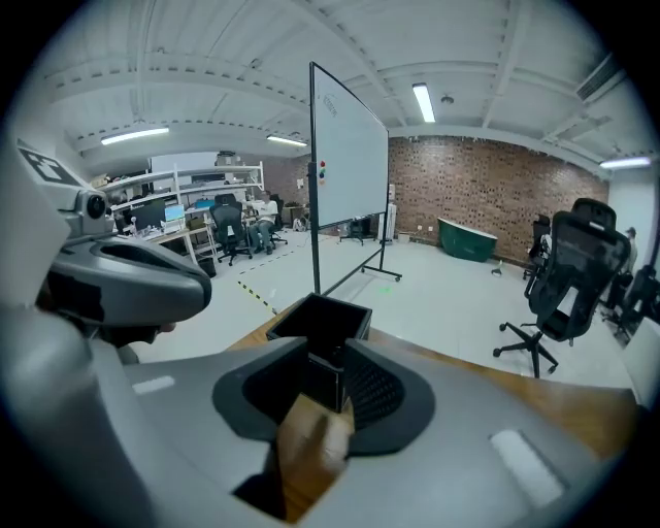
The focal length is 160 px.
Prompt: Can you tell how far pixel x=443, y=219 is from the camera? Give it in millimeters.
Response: 2910 mm

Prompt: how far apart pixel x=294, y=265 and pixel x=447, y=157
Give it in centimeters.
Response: 376.6 cm

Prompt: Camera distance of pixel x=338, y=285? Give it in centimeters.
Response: 112.1 cm

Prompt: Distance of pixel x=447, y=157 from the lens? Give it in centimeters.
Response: 243.9 cm

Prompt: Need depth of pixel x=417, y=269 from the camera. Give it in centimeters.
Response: 217.3 cm

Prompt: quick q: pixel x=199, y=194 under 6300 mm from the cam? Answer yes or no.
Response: Yes

